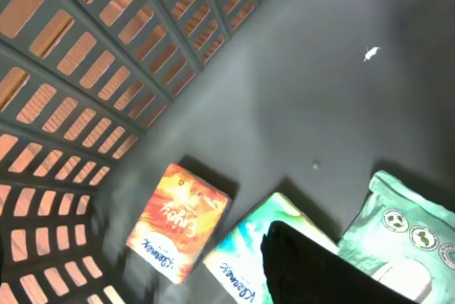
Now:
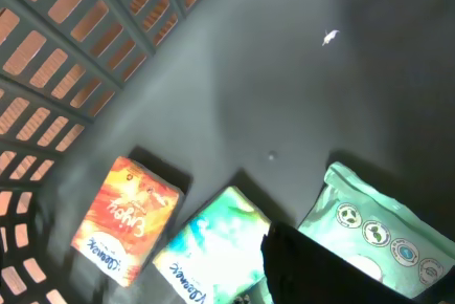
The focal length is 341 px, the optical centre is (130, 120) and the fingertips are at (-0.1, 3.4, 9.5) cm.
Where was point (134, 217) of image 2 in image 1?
[186, 219]
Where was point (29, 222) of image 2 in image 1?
[87, 223]
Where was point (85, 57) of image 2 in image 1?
[144, 73]
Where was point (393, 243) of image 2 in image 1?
[442, 248]
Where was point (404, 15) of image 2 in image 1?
[448, 31]
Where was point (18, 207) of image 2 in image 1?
[78, 208]
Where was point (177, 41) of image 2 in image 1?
[222, 59]
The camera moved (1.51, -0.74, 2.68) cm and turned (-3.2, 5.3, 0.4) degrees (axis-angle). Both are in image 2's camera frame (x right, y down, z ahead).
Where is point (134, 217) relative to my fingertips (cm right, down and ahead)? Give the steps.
Same point in image 1: (186, 219)
Lens distortion: small
With the camera's turn undone = (186, 219) rotated by (3.2, -5.3, -0.4) degrees = (154, 197)
Parallax in x = 154 - 134 = 20 px
Pixels from centre = 154 - 130 = 24 px
Depth = (focal length × move right - pixels from centre × move ahead) / parallax = (341 × 1.51 - 24 × 2.68) / 20 = (514.91 - 64.32) / 20 = 450.59 / 20 = 22.5 cm
Right of the camera = (x - centre x) × depth / focal length = (134 - 130) × 22.5 / 341 = 0.3 cm
Down from the camera = (y - centre y) × depth / focal length = (217 - 120) × 22.5 / 341 = 6.4 cm
From the fingertips = (right, down, depth) - fingertips = (0.3, 6.4, 22.5) - (-0.1, 3.4, 9.5) = (0.4, 3.0, 13.0) cm
Between the fingers? no
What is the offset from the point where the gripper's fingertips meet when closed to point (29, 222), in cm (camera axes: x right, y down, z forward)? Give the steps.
Same point in image 1: (87, 223)
Lens distortion: small
With the camera's turn undone = (87, 223) rotated by (3.2, -5.3, -0.4) degrees = (56, 204)
Parallax in x = 56 - 29 = 27 px
Pixels from centre = 56 - 130 = -74 px
Depth = (focal length × move right - pixels from centre × move ahead) / parallax = (341 × 1.51 - (-74) × 2.68) / 27 = (514.91 - (-198.32)) / 27 = 713.23 / 27 = 26.4 cm
Right of the camera = (x - centre x) × depth / focal length = (29 - 130) × 26.4 / 341 = -7.8 cm
Down from the camera = (y - centre y) × depth / focal length = (222 - 120) × 26.4 / 341 = 7.9 cm
From the fingertips = (right, down, depth) - fingertips = (-7.8, 7.9, 26.4) - (-0.1, 3.4, 9.5) = (-7.7, 4.5, 16.9) cm
Between the fingers? no
